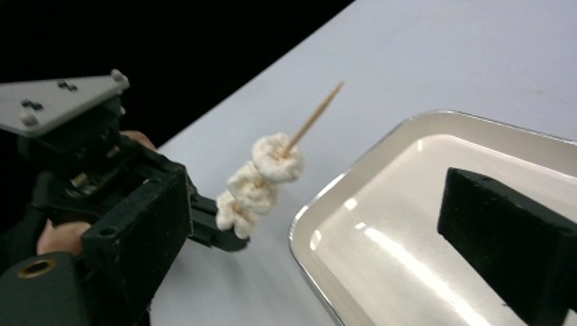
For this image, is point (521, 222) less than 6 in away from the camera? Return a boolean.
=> True
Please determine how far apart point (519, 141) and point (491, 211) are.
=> 5.1 in
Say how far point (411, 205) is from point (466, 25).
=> 9.4 in
